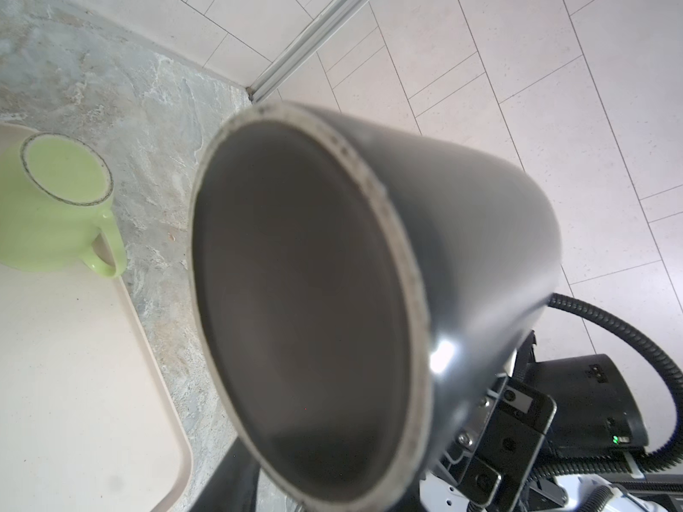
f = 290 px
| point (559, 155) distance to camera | 55.8 cm |
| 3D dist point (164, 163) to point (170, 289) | 18.5 cm |
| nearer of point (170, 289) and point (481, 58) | point (170, 289) |
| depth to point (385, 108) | 64.6 cm |
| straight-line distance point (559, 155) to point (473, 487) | 57.5 cm |
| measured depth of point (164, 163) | 40.3 cm |
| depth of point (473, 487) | 15.4 cm |
